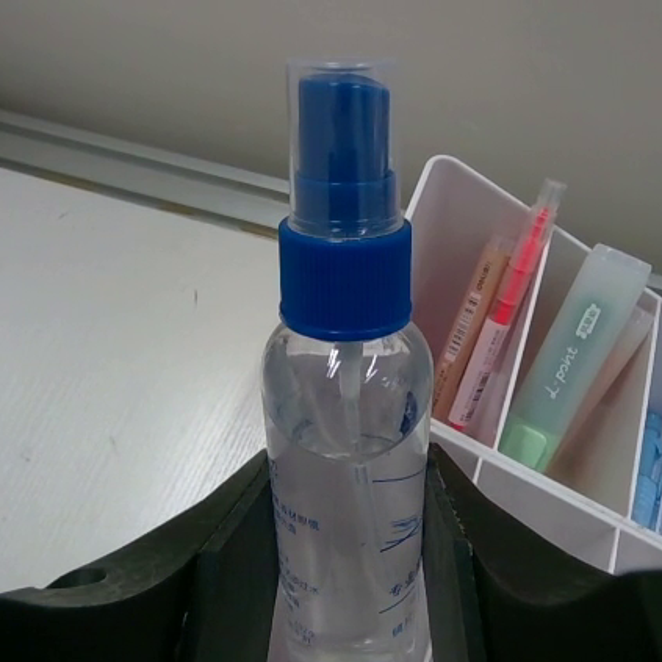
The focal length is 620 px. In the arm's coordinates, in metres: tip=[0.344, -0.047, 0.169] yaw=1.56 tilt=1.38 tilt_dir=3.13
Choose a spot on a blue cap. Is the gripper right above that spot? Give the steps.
Blue cap: at (346, 233)
Going straight down, the gripper lands at: (353, 459)
Error right in the picture ~ 0.001 m
Error up in the picture ~ 0.010 m
Picture right, in the arm's axes = (cos(yaw), sin(yaw)) = (cos(1.56), sin(1.56)) = (0.011, 1.000)
Picture up, in the arm's axes = (-sin(yaw), cos(yaw)) = (-1.000, 0.011)
Move = error right * picture right + error up * picture up = 0.001 * (0.011, 1.000) + 0.010 * (-1.000, 0.011) = (-0.010, 0.001) m
Target = tip + move = (0.344, -0.047) + (-0.010, 0.001) = (0.334, -0.046) m
Distance to move = sqrt((-0.010)**2 + 0.001**2) = 0.010 m
Lined up (within 0.02 m)? 0.010 < 0.02, so yes
